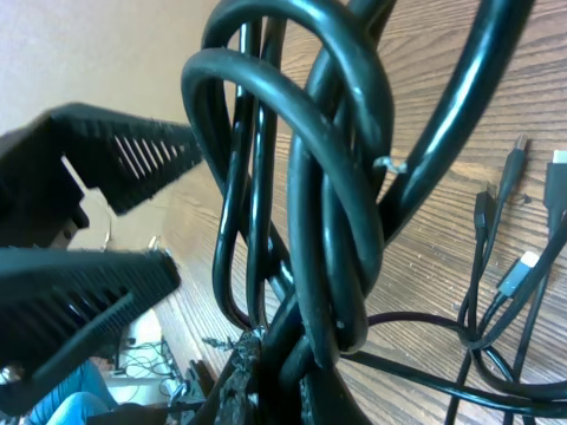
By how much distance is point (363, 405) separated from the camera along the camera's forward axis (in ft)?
1.073

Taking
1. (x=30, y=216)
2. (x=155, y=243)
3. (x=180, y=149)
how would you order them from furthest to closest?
(x=155, y=243) > (x=180, y=149) > (x=30, y=216)

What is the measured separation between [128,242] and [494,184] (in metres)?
0.815

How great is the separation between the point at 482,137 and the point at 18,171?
30.4 cm

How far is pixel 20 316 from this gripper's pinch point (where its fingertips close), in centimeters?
8.8

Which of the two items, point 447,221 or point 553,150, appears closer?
point 553,150

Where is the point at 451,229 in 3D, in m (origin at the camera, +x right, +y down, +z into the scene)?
(0.133, 0.014, 0.299)

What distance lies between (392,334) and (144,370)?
3.015m

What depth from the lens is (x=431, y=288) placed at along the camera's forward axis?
0.301 m

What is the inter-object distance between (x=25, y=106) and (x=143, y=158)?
2.357 ft

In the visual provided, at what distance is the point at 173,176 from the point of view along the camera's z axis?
0.214 m

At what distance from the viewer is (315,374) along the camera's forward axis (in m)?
0.070

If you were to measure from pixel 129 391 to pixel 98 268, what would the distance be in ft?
10.050

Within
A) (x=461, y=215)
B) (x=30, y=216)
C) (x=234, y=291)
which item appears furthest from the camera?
(x=234, y=291)

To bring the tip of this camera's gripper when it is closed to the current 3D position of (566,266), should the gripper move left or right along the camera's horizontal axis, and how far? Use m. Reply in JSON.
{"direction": "right", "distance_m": 0.172}

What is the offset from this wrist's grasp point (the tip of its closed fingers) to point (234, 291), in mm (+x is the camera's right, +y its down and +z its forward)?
(-73, 80, 466)

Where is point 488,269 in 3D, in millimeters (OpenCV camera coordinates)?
(146, 41, 268)

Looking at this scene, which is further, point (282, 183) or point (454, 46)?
point (282, 183)

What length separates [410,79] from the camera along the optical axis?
0.374 meters

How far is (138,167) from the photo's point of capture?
21.1 centimetres

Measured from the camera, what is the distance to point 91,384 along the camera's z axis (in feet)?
5.726

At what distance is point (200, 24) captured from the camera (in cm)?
86.9

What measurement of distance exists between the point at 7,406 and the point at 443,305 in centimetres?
26.8

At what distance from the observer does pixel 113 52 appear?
0.804 m

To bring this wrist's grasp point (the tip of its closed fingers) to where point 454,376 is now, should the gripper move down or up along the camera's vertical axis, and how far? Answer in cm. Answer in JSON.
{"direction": "down", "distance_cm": 8.3}

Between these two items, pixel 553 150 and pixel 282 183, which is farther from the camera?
pixel 282 183

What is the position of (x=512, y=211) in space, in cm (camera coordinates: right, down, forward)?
(16.1, 0.0, 26.4)
